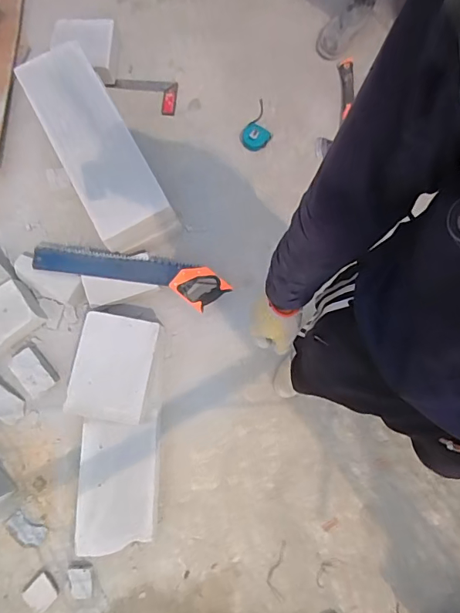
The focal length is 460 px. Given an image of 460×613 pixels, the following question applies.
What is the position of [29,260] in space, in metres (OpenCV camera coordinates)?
(-0.569, -0.131, 1.298)

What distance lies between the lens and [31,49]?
1517 millimetres

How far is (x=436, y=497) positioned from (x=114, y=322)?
975mm

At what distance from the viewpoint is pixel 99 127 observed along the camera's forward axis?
1.214 meters

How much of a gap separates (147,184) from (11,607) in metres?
1.155

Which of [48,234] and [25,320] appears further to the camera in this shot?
[48,234]

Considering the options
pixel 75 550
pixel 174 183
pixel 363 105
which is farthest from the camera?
pixel 174 183

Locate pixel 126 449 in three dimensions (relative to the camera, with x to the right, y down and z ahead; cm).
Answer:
(-27.1, 37.4, 119.3)

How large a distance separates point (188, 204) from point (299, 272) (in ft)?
2.892

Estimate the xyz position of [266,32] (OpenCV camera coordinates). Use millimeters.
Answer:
(119, -893, 1485)

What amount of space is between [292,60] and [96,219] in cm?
83.1

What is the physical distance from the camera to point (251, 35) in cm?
149.2

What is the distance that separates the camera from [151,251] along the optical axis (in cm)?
137.0

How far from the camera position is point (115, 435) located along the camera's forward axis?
3.958 ft

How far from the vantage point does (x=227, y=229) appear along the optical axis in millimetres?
1377

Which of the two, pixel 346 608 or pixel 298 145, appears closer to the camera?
pixel 346 608

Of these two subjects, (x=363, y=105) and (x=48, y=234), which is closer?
(x=363, y=105)

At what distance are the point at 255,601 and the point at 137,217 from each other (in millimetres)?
1043

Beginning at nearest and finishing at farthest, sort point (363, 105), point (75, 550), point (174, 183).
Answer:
point (363, 105)
point (75, 550)
point (174, 183)

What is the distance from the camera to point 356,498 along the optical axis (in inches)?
48.13

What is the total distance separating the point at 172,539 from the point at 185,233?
0.848m

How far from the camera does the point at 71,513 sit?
1.235 metres

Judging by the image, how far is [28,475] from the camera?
1.259 meters
